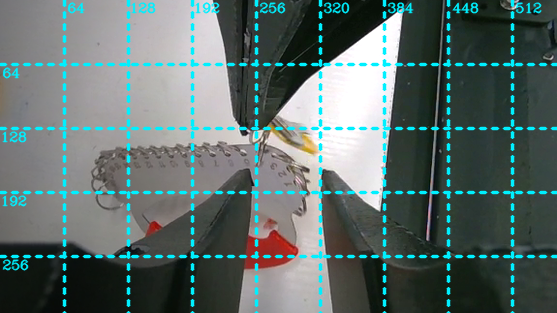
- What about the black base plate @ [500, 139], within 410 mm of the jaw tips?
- yep
